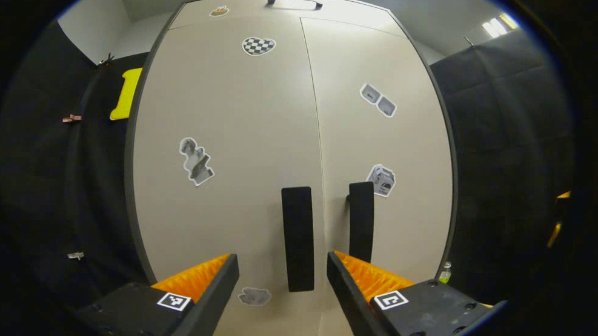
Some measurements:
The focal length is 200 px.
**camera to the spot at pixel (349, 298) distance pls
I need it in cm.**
8.6

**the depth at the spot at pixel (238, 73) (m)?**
0.247

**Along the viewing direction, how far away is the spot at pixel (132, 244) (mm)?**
540

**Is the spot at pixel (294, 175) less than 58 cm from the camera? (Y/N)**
Y

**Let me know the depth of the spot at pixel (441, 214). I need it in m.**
0.269

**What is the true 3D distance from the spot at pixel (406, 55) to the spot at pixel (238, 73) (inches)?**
13.7

